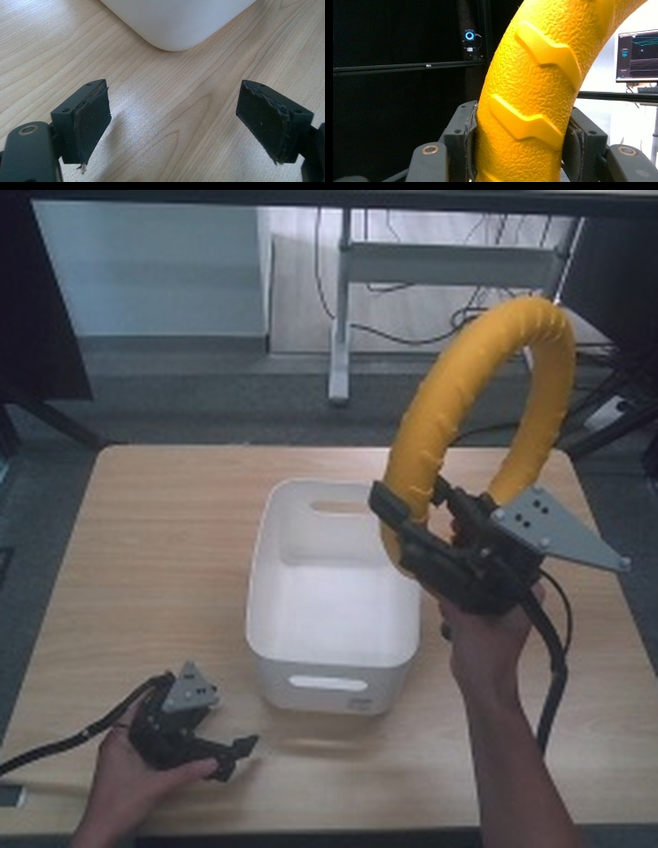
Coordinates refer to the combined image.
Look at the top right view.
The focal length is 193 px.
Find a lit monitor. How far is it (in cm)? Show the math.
Location: (652, 53)
Edge pixels: (651, 31), (653, 78)
Size in the image = √((653 − 651)² + (78 − 31)²) = 47 px
Real size ≈ 31.8 cm
Distance from the camera = focal length × real size ÷ size in the image = 193 × 31.8 ÷ 47 = 130.6 cm
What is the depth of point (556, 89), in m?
0.067
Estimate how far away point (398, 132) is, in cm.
120.2
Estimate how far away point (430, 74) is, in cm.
128.6
